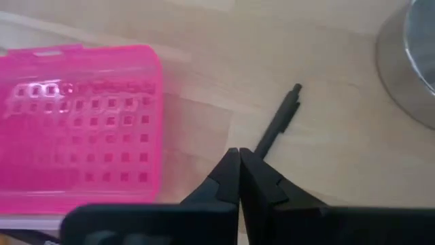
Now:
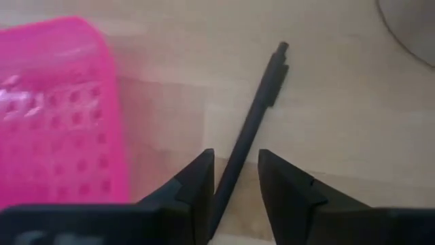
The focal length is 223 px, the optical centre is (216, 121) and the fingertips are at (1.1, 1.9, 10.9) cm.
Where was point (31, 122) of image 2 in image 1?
[91, 118]
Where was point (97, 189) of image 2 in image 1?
[136, 178]
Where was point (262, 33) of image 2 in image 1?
[282, 74]
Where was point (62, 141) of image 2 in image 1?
[113, 136]
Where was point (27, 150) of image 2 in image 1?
[84, 140]
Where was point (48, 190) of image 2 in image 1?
[95, 175]
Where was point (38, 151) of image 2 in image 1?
[92, 142]
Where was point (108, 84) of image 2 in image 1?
[157, 96]
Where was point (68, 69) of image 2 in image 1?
[128, 81]
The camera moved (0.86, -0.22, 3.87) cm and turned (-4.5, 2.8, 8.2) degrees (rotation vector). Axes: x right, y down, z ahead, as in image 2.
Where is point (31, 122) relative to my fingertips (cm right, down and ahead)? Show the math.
Match in image 1: (91, 118)
Lens distortion: small
With the camera's turn undone = (91, 118) rotated by (4.5, -2.8, -8.2) degrees = (76, 119)
Parallax in x = 76 − 31 = 45 px
Pixels from centre = 76 − 216 = -140 px
Depth = (focal length × move right − pixels from centre × move ahead) / parallax = (223 × 0.86 − (-140) × 3.87) / 45 = (191.78 − (-541.8)) / 45 = 733.58 / 45 = 16.3 cm
Right of the camera ≈ -13.7 cm
Down from the camera ≈ 0.1 cm
From the fingertips = (right, down, depth) − fingertips = (-13.7, 0.1, 16.3) − (1.1, 1.9, 10.9) = (-14.8, -1.8, 5.4) cm
Between the fingers? no
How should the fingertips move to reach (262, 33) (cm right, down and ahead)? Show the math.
Match in image 1: (282, 74)
Lens distortion: small
With the camera's turn undone = (282, 74) rotated by (4.5, -2.8, -8.2) degrees = (263, 48)
Parallax in y = 48 − 33 = 15 px
Pixels from centre = 48 − 121 = -73 px
Depth = (focal length × move down − pixels from centre × move ahead) / parallax = (223 × (-0.22) − (-73) × 3.87) / 15 = (-49.06 − (-282.51)) / 15 = 233.45 / 15 = 15.6 cm
Right of the camera = (x − centre x) × depth / focal length = (262 − 216) × 15.6 / 223 = 3.2 cm
Down from the camera = (y − centre y) × depth / focal length = (33 − 121) × 15.6 / 223 = -6.2 cm
From the fingertips = (right, down, depth) − fingertips = (3.2, -6.2, 15.6) − (1.1, 1.9, 10.9) = (2.1, -8.1, 4.7) cm
Between the fingers? no
